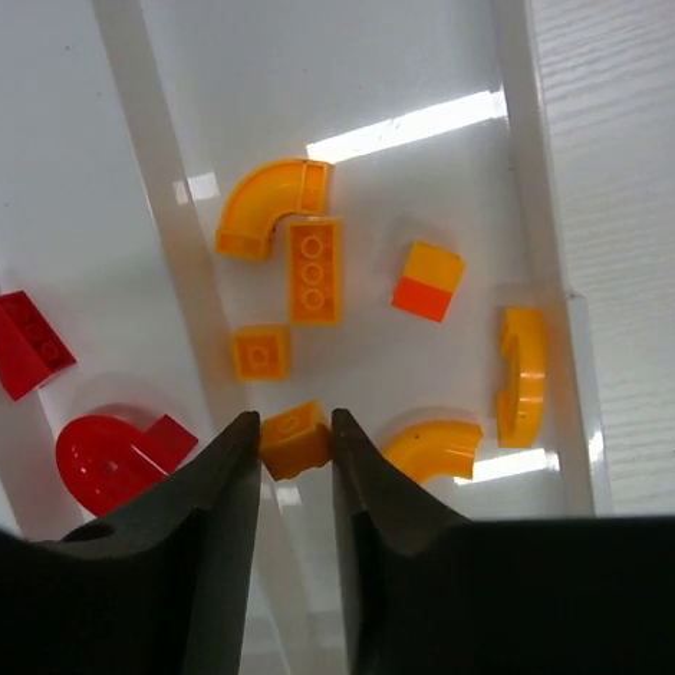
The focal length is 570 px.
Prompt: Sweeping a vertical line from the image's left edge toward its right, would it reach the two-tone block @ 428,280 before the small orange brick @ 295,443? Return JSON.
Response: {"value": "no"}

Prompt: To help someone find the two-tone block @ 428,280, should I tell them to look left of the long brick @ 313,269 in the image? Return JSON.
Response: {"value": "no"}

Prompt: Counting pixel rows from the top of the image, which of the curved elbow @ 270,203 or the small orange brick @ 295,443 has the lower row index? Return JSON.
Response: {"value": "the curved elbow"}

